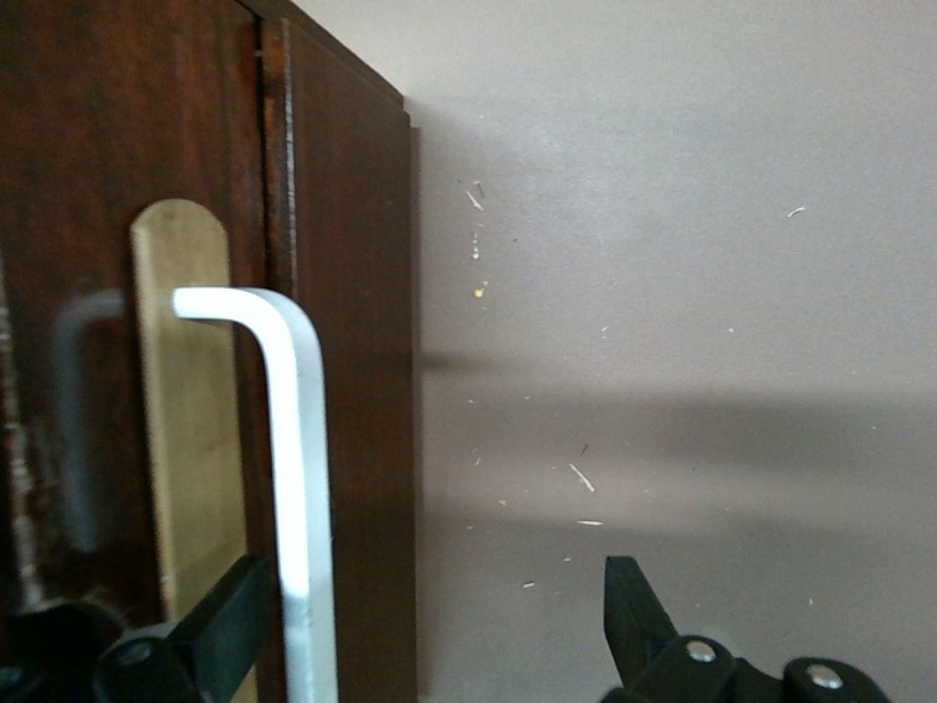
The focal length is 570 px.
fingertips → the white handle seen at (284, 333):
0.08m.
